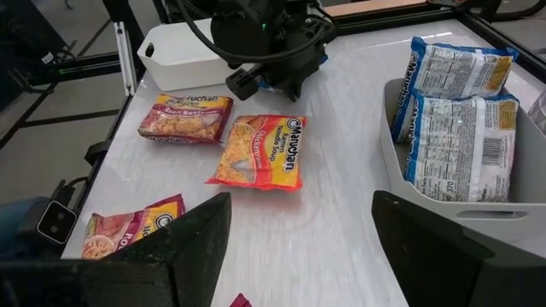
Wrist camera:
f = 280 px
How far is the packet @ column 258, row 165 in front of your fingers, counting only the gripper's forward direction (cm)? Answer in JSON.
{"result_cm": 23.6}

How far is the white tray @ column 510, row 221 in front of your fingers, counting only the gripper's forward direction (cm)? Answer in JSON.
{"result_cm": 10.7}

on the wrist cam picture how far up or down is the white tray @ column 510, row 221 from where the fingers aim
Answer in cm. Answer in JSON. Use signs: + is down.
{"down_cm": 8.2}

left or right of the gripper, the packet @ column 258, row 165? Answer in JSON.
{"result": "left"}

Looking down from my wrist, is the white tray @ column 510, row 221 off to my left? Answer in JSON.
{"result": false}

